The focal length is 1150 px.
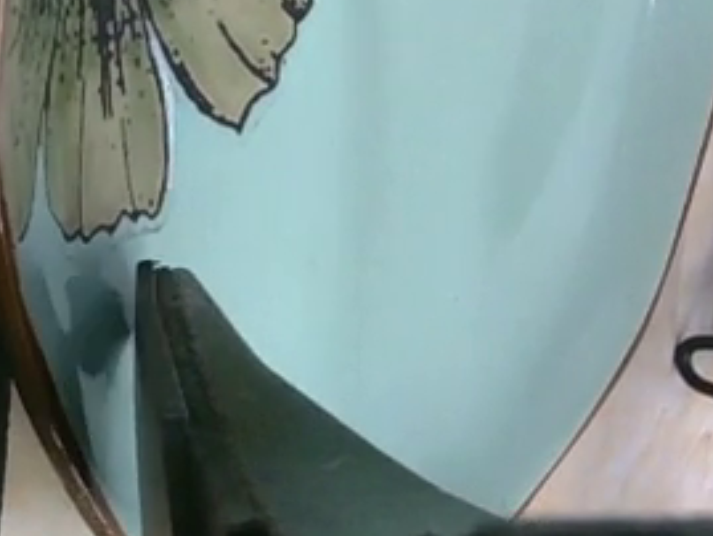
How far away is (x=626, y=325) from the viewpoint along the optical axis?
263 mm

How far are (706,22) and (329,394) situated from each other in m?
0.116

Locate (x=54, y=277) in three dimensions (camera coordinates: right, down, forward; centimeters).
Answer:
(-3.7, 0.1, 13.9)

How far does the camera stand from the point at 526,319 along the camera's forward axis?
242 millimetres

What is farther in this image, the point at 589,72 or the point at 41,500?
the point at 589,72

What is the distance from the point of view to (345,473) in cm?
8.8

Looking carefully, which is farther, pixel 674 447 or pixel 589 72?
pixel 674 447

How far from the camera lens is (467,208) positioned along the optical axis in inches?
8.73

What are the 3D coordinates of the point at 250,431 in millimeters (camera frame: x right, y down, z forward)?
(-9, 13, 94)

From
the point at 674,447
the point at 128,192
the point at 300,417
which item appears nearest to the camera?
the point at 300,417

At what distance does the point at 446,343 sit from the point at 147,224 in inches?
3.38

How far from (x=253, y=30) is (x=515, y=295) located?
0.095m

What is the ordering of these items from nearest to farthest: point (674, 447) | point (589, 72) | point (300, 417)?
point (300, 417)
point (589, 72)
point (674, 447)

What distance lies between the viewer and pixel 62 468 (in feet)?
0.467

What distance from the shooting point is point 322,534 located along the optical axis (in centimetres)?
7.3

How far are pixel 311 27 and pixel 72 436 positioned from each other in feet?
0.236

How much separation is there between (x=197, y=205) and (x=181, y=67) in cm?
2.1

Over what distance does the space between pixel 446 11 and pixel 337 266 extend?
0.154ft

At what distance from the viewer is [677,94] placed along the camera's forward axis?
25.6 centimetres

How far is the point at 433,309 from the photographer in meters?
0.222

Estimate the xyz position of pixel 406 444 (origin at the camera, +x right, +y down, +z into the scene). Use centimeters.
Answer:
(0.8, 3.2, 22.2)

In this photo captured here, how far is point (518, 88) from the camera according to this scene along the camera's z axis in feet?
0.730
